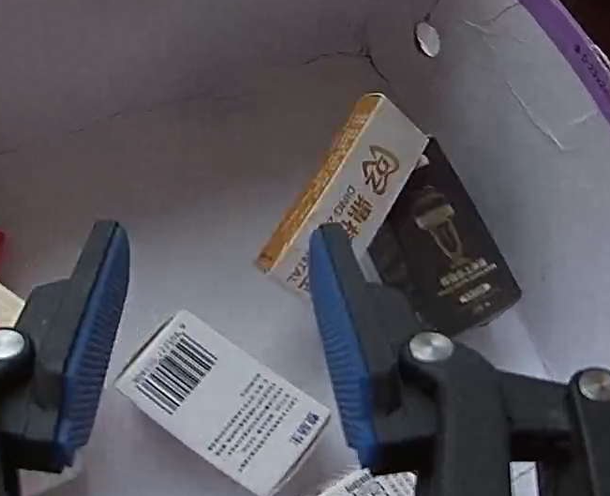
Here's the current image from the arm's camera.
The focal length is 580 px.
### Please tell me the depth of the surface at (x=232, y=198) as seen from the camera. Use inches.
~10.4 in

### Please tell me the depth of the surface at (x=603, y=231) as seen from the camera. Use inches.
~7.9 in

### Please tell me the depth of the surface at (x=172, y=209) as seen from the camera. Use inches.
~10.2 in

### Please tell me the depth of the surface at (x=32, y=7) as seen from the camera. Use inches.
~7.1 in

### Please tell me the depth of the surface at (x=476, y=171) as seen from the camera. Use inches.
~10.3 in

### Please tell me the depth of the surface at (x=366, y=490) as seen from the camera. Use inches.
~7.7 in

